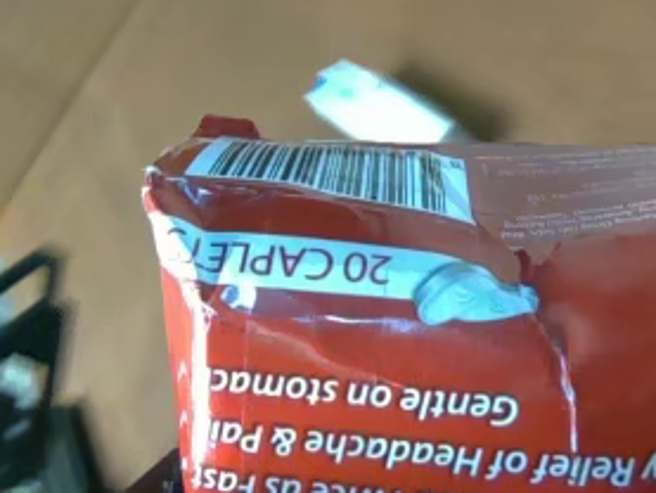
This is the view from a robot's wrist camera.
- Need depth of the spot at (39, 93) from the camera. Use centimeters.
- Seen from the camera, the spot at (39, 93) lies at a depth of 93.0 cm.
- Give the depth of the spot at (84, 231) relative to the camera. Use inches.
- The estimated depth of the spot at (84, 231) from the camera is 32.4 in.
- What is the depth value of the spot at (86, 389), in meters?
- The range from the camera to the spot at (86, 389) is 0.731 m.
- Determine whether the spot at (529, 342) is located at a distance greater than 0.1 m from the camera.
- no
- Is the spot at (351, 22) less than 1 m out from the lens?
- yes
